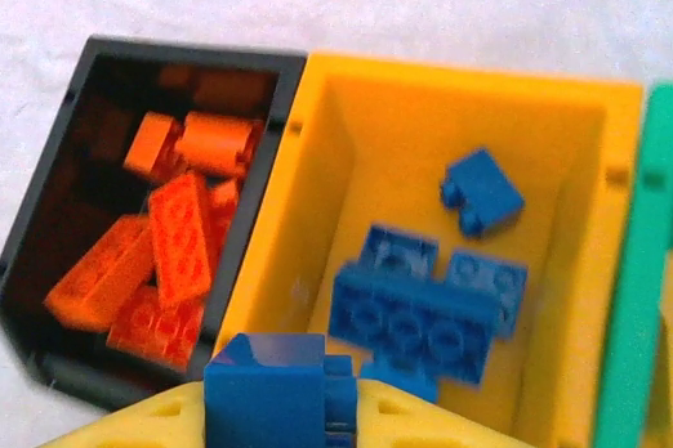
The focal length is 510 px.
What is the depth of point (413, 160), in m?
0.256
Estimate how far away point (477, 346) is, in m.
0.194
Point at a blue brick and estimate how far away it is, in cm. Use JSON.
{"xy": [437, 327], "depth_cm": 19.7}
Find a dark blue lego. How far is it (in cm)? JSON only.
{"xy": [475, 187], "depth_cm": 21.7}
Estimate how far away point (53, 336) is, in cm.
26.4
